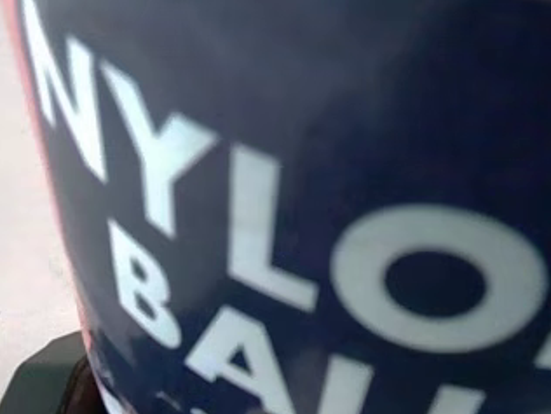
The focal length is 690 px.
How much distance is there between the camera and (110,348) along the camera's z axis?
0.057 m

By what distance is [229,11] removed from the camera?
0.039m

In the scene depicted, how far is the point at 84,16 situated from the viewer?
0.044 m

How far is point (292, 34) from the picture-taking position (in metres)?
0.038

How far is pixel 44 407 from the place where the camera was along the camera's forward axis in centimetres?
6.6

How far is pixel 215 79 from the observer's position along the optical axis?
41mm

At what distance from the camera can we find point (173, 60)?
42 mm

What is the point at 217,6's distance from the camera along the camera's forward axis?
39 millimetres

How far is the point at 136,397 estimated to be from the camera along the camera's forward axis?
2.26 inches
